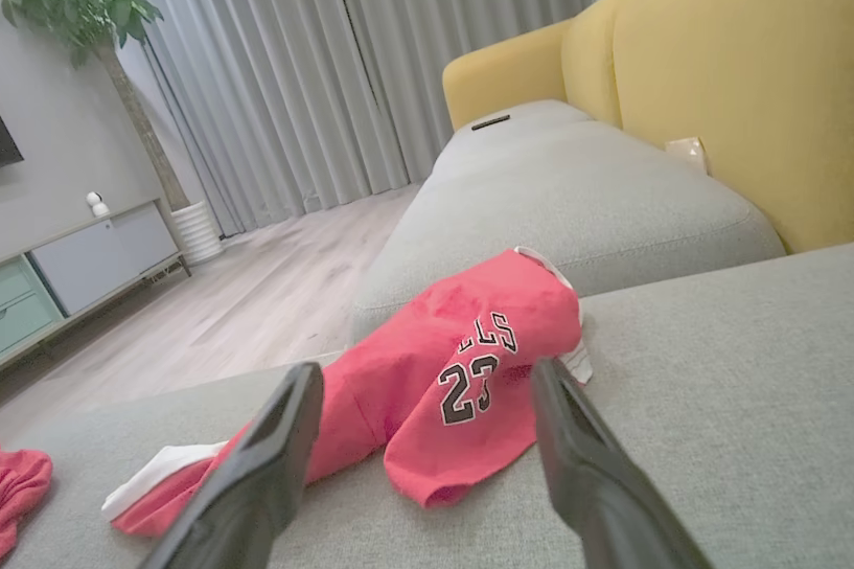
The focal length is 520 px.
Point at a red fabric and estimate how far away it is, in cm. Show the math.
Pixel: (393, 379)
Endpoints: (354, 463), (574, 294)
Size in the image = √((574 - 354)² + (463 - 294)²) = 277 px
Real size ≈ 15.9 cm
Depth = focal length · real size / size in the image = 520 · 15.9 / 277 = 29.8 cm
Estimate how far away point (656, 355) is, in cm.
31.2
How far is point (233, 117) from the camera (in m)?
3.753
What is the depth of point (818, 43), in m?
0.483
